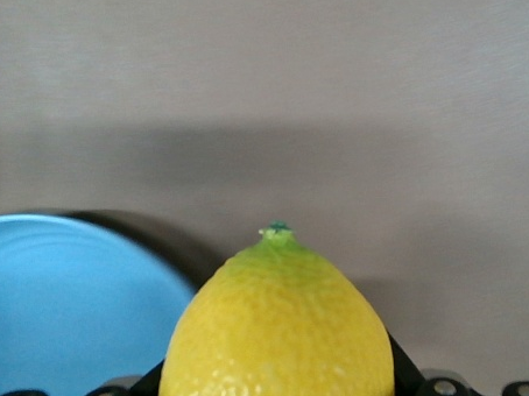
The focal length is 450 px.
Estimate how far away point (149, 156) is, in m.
0.220
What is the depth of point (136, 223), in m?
0.226
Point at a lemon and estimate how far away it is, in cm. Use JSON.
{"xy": [279, 365], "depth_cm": 9.5}
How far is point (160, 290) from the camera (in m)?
0.213
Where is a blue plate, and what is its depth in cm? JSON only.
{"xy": [61, 306], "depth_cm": 22.8}
